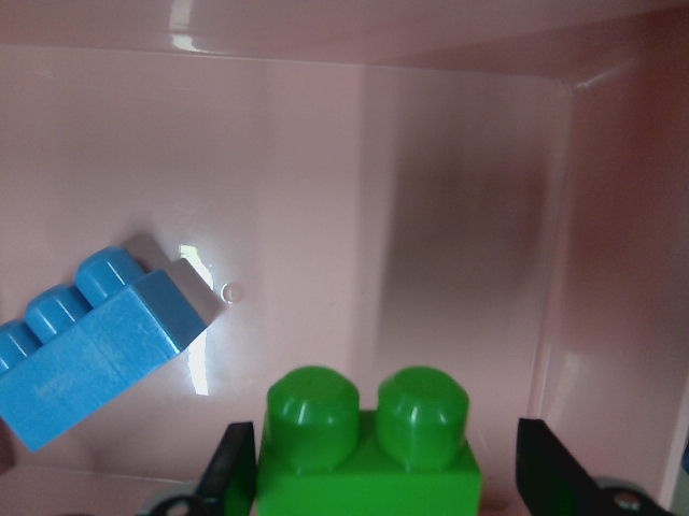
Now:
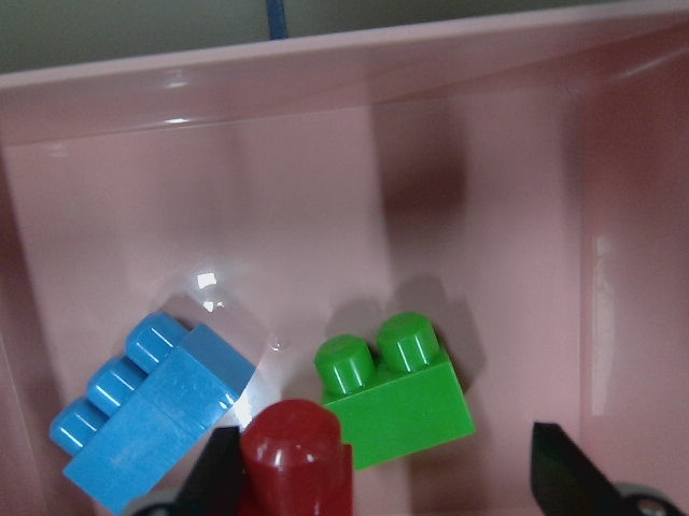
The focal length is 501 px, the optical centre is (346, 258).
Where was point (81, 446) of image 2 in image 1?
[7, 369]
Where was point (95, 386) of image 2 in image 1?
[35, 309]
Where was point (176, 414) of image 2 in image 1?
[113, 355]
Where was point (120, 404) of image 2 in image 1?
[56, 333]
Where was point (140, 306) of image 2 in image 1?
[100, 238]
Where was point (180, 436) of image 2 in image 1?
[112, 379]
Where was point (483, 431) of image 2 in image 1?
hidden
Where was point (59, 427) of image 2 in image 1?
out of view
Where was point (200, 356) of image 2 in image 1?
[151, 300]
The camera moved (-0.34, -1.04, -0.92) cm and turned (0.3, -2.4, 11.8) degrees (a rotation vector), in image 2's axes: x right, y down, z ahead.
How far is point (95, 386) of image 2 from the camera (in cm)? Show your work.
In image 1: (35, 309)
Lens distortion: small
Corrected for the turn = (35, 309) rotated by (-0.3, 2.4, -11.8) degrees = (80, 369)
Parallax in y = 369 - 386 = -17 px
Pixels from centre = 369 - 258 = 111 px
Depth = (focal length × move down - pixels from centre × move ahead) / parallax = (501 × (-1.04) - 111 × (-0.92)) / (-17) = (-521.04 - (-102.12)) / (-17) = -418.92 / (-17) = 24.6 cm
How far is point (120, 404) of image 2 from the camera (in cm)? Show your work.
In image 1: (56, 333)
Lens distortion: small
Corrected for the turn = (56, 333) rotated by (-0.3, 2.4, -11.8) degrees = (104, 388)
Parallax in x = 104 - 120 = -16 px
Pixels from centre = 104 - 346 = -242 px
Depth = (focal length × move right - pixels from centre × move ahead) / parallax = (501 × (-0.34) - (-242) × (-0.92)) / (-16) = (-170.34 - 222.64) / (-16) = -392.98 / (-16) = 24.6 cm
